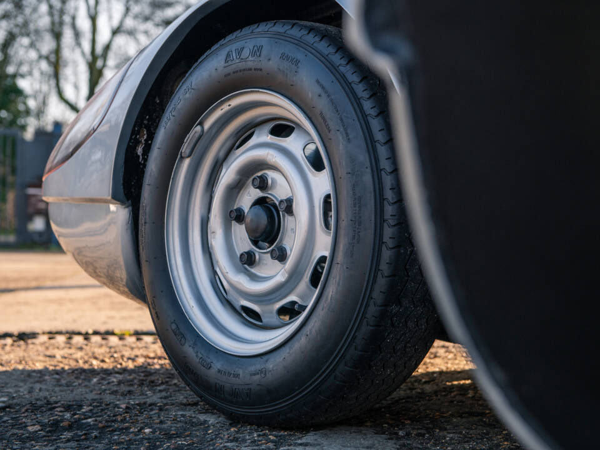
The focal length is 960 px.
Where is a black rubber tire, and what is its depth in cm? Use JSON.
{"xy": [364, 252], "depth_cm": 129.8}
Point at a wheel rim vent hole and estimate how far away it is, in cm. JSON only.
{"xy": [327, 212], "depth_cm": 147.5}
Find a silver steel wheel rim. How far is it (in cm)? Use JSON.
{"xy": [223, 239], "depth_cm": 162.5}
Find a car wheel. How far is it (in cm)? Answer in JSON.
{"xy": [283, 234], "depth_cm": 155.0}
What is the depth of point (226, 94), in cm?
156.1
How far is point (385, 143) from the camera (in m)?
1.311
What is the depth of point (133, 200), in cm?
169.0
